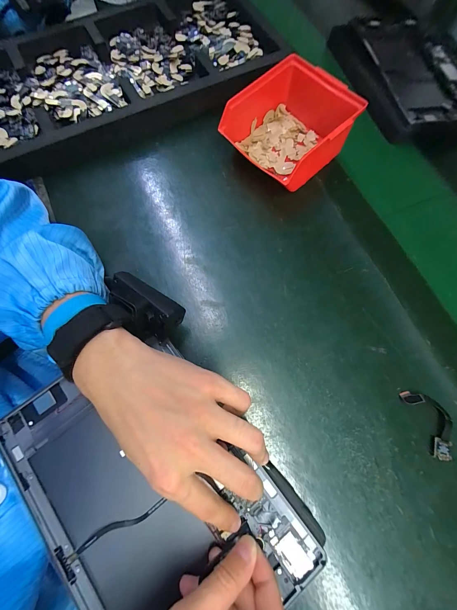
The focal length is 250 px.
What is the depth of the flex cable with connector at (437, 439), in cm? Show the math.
Edges: (407, 390), (447, 461)
True size ≈ 8.1 cm
Size in pixels = √((447 − 407)² + (461 − 390)²) = 81 px
Depth = focal length × true size / size in pixels = 250 × 8.1 / 81 = 25.0 cm
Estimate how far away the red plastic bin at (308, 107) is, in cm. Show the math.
Edges: (325, 70), (252, 164)
True size ≈ 14.9 cm
Size in pixels = √((325 − 252)² + (164 − 70)²) = 119 px
Depth = focal length × true size / size in pixels = 250 × 14.9 / 119 = 31.3 cm
